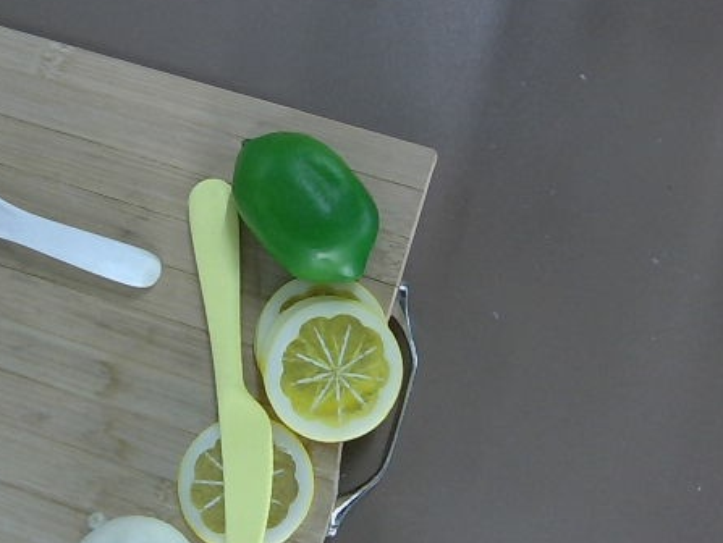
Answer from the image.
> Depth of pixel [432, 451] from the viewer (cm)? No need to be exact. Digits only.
35
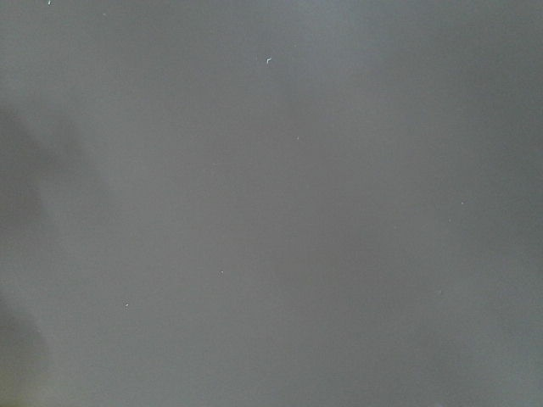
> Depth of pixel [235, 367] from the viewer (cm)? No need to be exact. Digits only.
36
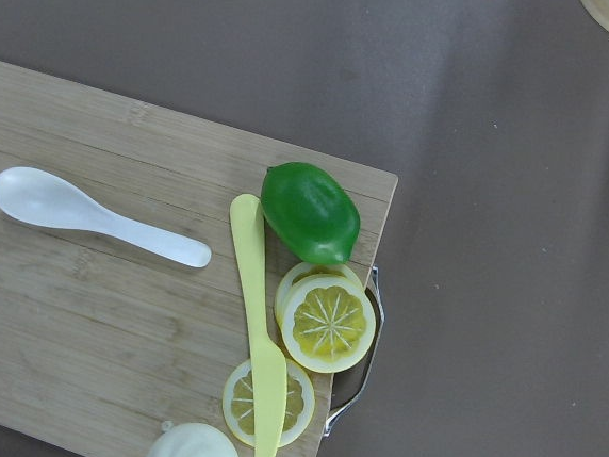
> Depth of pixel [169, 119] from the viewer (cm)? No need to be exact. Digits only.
35
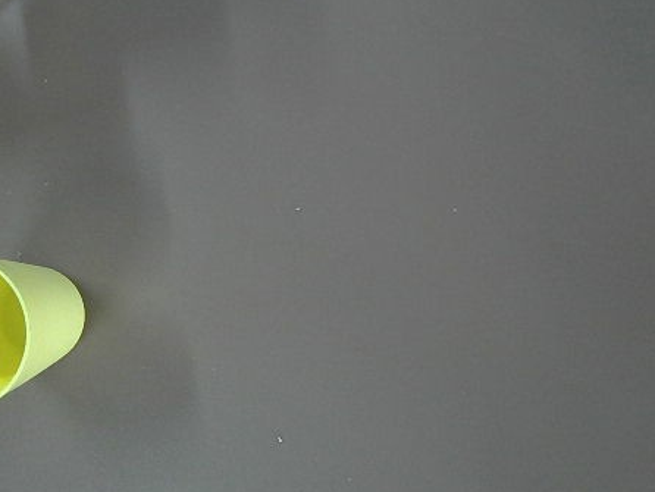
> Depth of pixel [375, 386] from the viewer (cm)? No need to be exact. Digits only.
38
